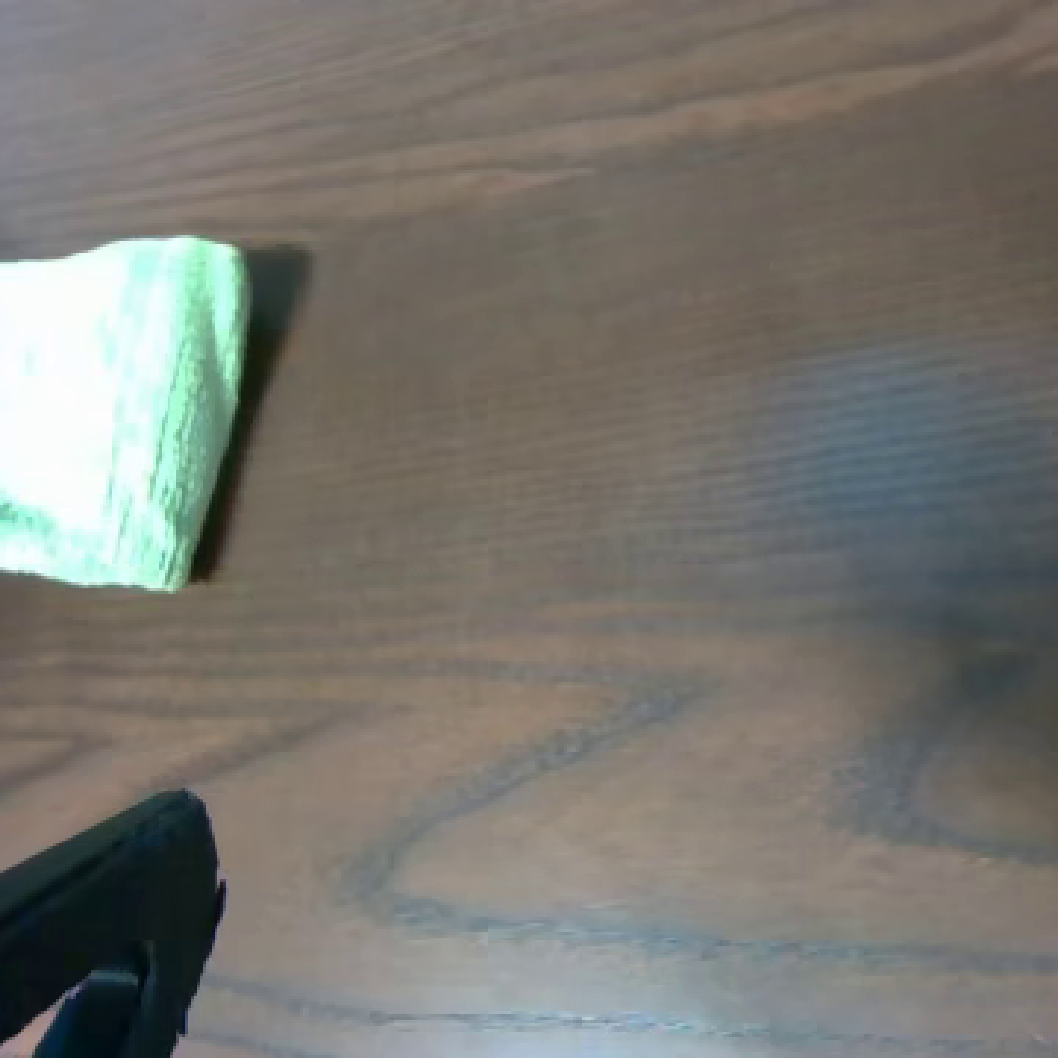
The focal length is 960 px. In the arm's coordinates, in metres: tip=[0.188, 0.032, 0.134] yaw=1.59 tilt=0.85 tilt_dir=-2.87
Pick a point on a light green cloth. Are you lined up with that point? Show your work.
Light green cloth: pixel (66, 362)
Where the gripper would land if it went straight down: (838, 898)
Gap right in the image: about -0.235 m
Gap up in the image: about 0.161 m
Image right, in the arm's axes = (cos(yaw), sin(yaw)) = (cos(1.59), sin(1.59)) = (-0.019, 1.000)
Image up, in the arm's axes = (-sin(yaw), cos(yaw)) = (-1.000, -0.019)
Move = gap right * image right + gap up * image up = -0.235 * (-0.019, 1.000) + 0.161 * (-1.000, -0.019) = (-0.157, -0.238) m
Goal = tip + move = (0.188, 0.032) + (-0.157, -0.238) = (0.031, -0.206) m
Distance to move = sqrt((-0.157)^2 + (-0.238)^2) = 0.285 m
Lined up (within 0.02 m)? 0.285 >= 0.02, so no
